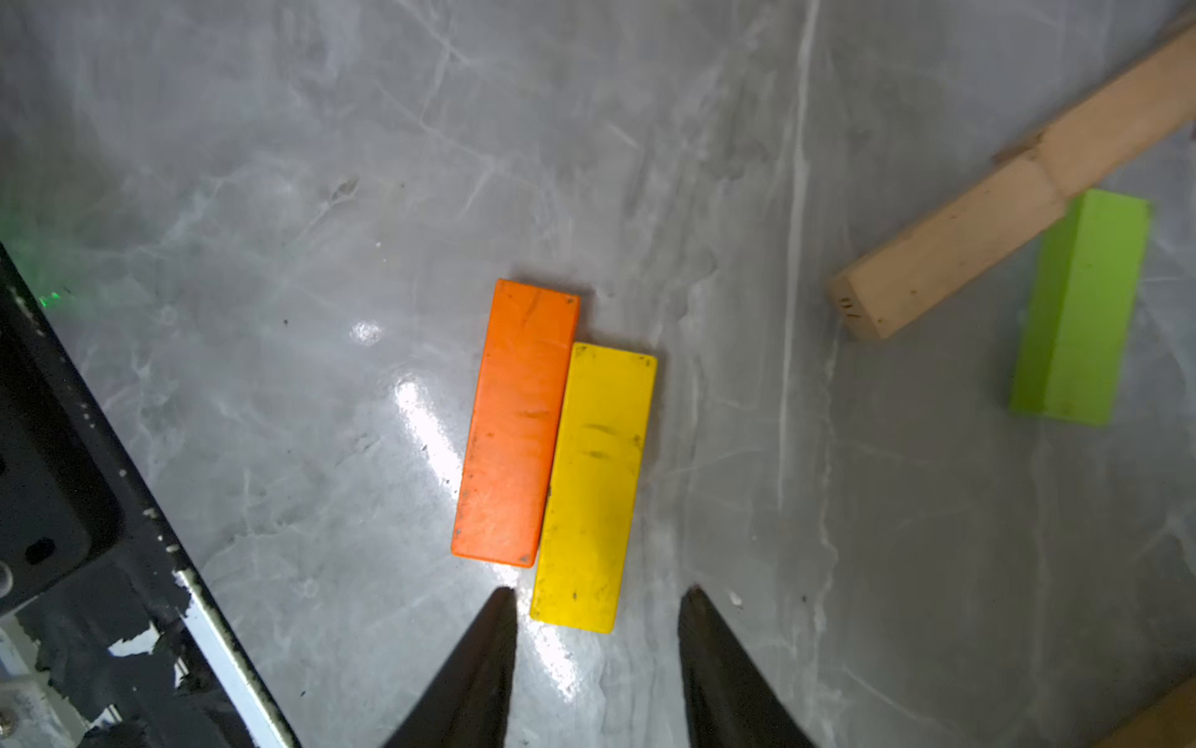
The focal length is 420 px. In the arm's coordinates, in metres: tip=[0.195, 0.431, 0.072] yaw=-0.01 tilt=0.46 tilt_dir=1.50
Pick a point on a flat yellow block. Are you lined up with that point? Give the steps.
Flat yellow block: pixel (595, 479)
Where the gripper would land: (593, 532)
Error right in the image ≈ 0.001 m
Error up in the image ≈ 0.017 m
Image right, in the arm's axes = (cos(yaw), sin(yaw)) = (cos(-0.01), sin(-0.01)) = (1.000, -0.010)
Image up, in the arm's axes = (-sin(yaw), cos(yaw)) = (0.010, 1.000)
Move = error right × image right + error up × image up = 0.001 × (1.000, -0.010) + 0.017 × (0.010, 1.000) = (0.001, 0.017) m
New position = tip + move = (0.195, 0.431) + (0.001, 0.017) = (0.196, 0.448) m
Length of the move = √(0.001² + 0.017²) = 0.017 m
Lined up (within 0.02 m)? 0.017 < 0.02, so yes
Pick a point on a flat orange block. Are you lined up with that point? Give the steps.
Flat orange block: pixel (517, 421)
Where the gripper would land: (593, 532)
Error right in the image ≈ -0.025 m
Error up in the image ≈ 0.035 m
Image right, in the arm's axes = (cos(yaw), sin(yaw)) = (cos(-0.01), sin(-0.01)) = (1.000, -0.010)
Image up, in the arm's axes = (-sin(yaw), cos(yaw)) = (0.010, 1.000)
Move = error right × image right + error up × image up = -0.025 × (1.000, -0.010) + 0.035 × (0.010, 1.000) = (-0.025, 0.035) m
New position = tip + move = (0.195, 0.431) + (-0.025, 0.035) = (0.170, 0.466) m
Length of the move = √((-0.025)² + 0.035²) = 0.043 m
Lined up (within 0.02 m)? 0.043 ≥ 0.02, so no
